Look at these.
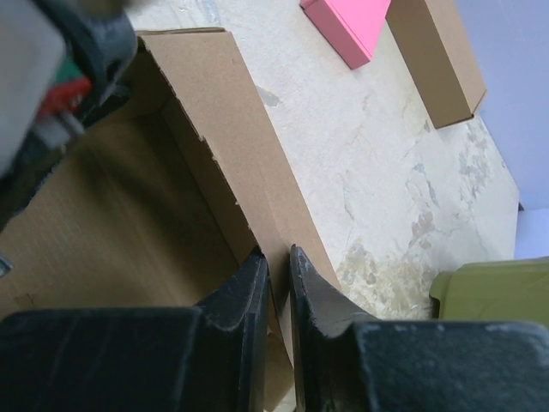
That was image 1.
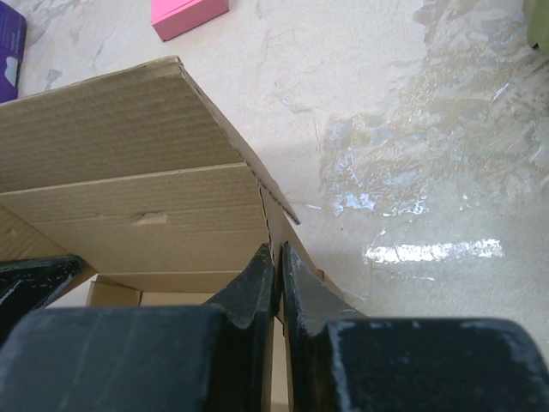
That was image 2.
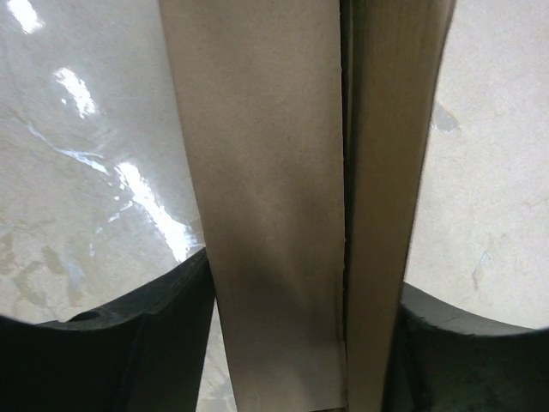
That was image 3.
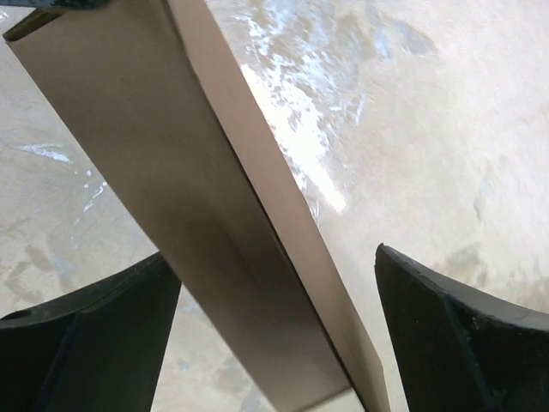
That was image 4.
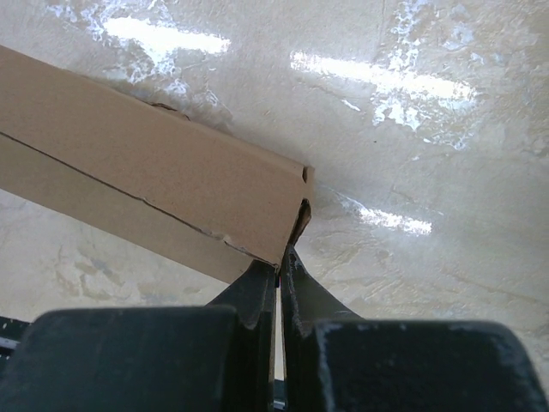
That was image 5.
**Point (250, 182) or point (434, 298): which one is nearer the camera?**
Closer: point (250, 182)

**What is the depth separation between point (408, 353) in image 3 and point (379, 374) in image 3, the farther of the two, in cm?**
Around 2.0 cm, I think.

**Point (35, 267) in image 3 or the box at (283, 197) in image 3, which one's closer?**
That's the box at (283, 197) in image 3.

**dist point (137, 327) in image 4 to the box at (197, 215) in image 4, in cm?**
My estimate is 4.1 cm.

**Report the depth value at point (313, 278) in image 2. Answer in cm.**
10.2 cm.

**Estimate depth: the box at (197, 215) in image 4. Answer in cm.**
Approximately 12.1 cm.

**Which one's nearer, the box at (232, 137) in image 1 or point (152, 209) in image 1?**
I'd say the box at (232, 137) in image 1.

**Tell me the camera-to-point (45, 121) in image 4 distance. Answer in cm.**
18.2 cm or so.

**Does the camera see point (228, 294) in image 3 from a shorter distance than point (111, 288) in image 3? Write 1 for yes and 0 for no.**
1

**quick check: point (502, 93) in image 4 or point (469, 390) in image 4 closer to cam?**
It's point (469, 390) in image 4.

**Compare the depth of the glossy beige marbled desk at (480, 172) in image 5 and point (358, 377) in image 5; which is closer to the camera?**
The nearer one is point (358, 377) in image 5.

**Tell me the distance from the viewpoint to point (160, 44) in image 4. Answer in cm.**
Its depth is about 9.4 cm.

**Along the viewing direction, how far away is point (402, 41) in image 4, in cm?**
Point (402, 41) in image 4 sits about 20.5 cm away.

